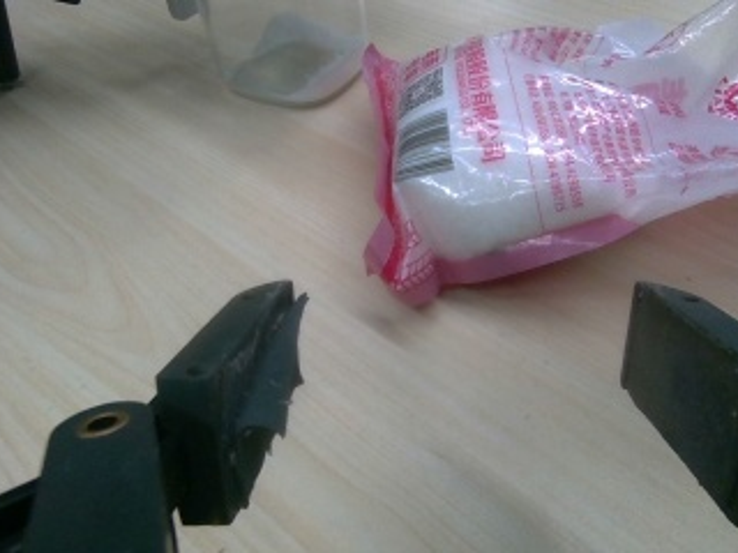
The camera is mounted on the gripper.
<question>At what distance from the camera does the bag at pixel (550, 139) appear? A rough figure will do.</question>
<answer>Its depth is about 16 cm.</answer>
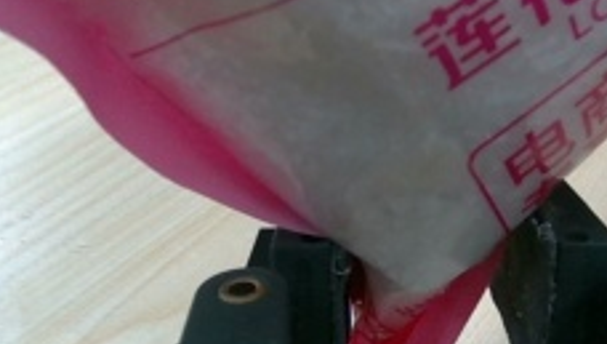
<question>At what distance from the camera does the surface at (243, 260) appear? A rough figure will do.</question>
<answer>Its depth is about 19 cm.</answer>
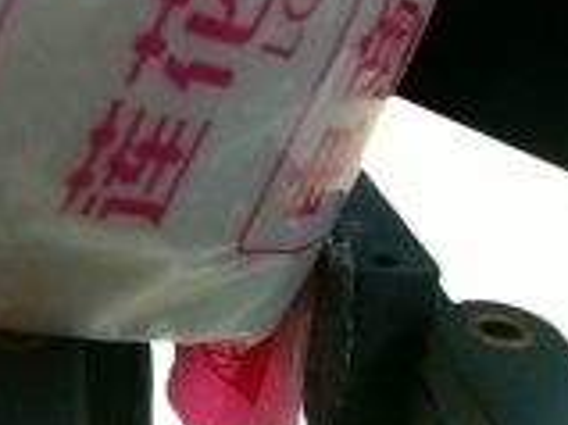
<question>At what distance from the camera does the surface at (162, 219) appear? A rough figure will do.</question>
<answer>Its depth is about 6 cm.</answer>
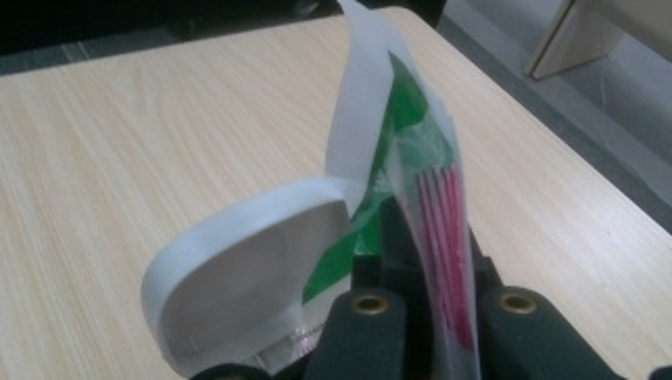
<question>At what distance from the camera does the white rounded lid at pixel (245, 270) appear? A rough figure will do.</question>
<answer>Its depth is about 14 cm.</answer>
